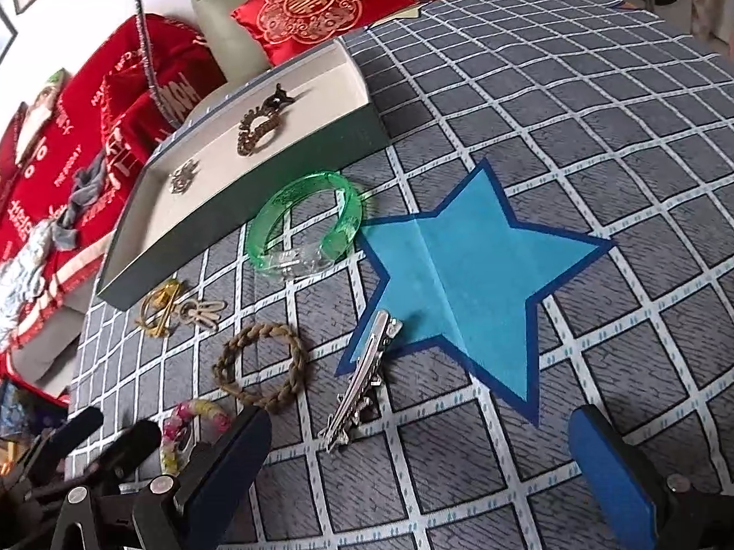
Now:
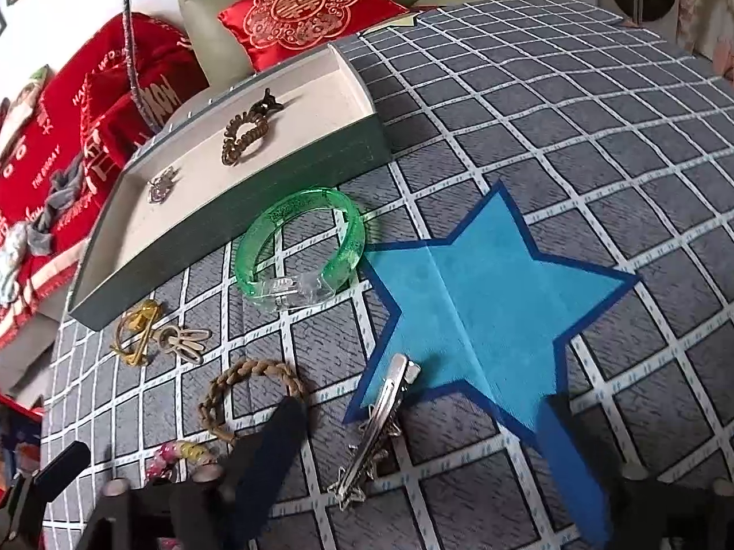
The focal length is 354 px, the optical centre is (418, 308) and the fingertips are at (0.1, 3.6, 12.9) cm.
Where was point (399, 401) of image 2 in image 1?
[380, 356]
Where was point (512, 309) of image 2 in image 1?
[489, 272]
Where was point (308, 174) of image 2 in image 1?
[312, 160]
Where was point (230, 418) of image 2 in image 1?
[239, 377]
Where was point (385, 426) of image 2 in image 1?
[366, 379]
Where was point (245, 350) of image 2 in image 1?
[255, 317]
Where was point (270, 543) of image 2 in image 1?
[266, 488]
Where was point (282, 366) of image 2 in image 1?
[285, 328]
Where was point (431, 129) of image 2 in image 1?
[426, 114]
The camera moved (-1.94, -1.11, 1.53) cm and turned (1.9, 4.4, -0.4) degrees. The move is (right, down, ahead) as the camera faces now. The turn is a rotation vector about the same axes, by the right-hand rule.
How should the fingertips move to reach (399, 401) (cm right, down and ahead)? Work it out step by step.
Same point in image 1: (380, 356)
Lens distortion: small
Without the rotation = (380, 356) rotated by (-1.9, -4.4, 0.4) degrees = (352, 368)
Shift in x = 352 − 399 = -47 px
Pixels from centre = 352 − 418 = -66 px
Depth = (focal length × move right − pixels from centre × move ahead) / shift = (354 × (-1.94) − (-66) × 1.53) / (-47) = (-686.76 − (-100.98)) / (-47) = -585.78 / (-47) = 12.5 cm
Right of the camera = (x − centre x) × depth / focal length = (399 − 418) × 12.5 / 354 = -0.7 cm
Down from the camera = (y − centre y) × depth / focal length = (401 − 308) × 12.5 / 354 = 3.3 cm
Offset = (right, down, depth) − fingertips = (-0.7, 3.3, 12.5) − (0.1, 3.6, 12.9) = (-0.8, -0.3, -0.4) cm
Between the fingers? yes
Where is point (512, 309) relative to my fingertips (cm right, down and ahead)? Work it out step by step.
Same point in image 1: (489, 272)
Lens distortion: small
Without the rotation = (489, 272) rotated by (-1.9, -4.4, 0.4) degrees = (461, 285)
Shift in x = 461 − 512 = -51 px
Pixels from centre = 461 − 418 = 43 px
Depth = (focal length × move right − pixels from centre × move ahead) / shift = (354 × (-1.94) − 43 × 1.53) / (-51) = (-686.76 − 65.79) / (-51) = -752.55 / (-51) = 14.8 cm
Right of the camera = (x − centre x) × depth / focal length = (512 − 418) × 14.8 / 354 = 3.9 cm
Down from the camera = (y − centre y) × depth / focal length = (309 − 308) × 14.8 / 354 = 0.0 cm
Offset = (right, down, depth) − fingertips = (3.9, 0.0, 14.8) − (0.1, 3.6, 12.9) = (3.8, -3.6, 1.9) cm
Between the fingers? no
